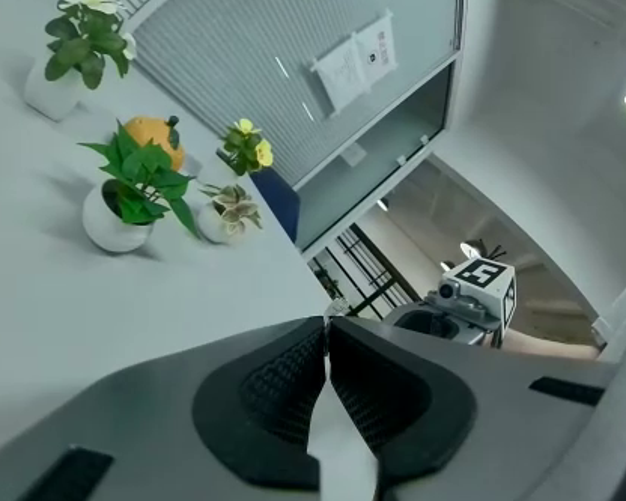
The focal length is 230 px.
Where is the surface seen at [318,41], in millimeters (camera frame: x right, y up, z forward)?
(13, 823, 670)

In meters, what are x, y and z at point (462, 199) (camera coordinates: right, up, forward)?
(2.068, 0.641, 2.724)

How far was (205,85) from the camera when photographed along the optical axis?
0.619m

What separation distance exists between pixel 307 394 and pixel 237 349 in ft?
0.146

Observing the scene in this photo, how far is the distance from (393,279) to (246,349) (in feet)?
7.249

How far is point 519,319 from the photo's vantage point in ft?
9.429

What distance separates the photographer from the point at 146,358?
0.140 meters

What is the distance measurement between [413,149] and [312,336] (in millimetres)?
2344

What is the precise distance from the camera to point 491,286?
0.229 meters

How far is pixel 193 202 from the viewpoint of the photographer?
0.345m

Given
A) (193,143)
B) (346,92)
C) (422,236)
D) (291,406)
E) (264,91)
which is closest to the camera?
(291,406)

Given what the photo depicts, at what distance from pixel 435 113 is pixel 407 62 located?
1096 mm

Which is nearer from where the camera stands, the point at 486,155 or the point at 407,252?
the point at 486,155

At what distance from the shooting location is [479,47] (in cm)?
110.7

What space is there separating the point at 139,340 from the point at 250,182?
2.244 ft

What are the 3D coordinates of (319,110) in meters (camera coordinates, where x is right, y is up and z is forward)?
(0.029, 0.679, 0.973)

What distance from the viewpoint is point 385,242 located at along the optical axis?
3.883 meters

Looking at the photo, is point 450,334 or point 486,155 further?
point 486,155

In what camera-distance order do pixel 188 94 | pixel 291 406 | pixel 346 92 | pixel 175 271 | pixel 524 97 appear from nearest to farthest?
pixel 291 406 → pixel 175 271 → pixel 188 94 → pixel 346 92 → pixel 524 97

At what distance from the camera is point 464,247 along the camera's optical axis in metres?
2.950

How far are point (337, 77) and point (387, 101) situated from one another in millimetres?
472

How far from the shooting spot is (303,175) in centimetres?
129.0

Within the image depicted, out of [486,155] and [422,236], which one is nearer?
[486,155]
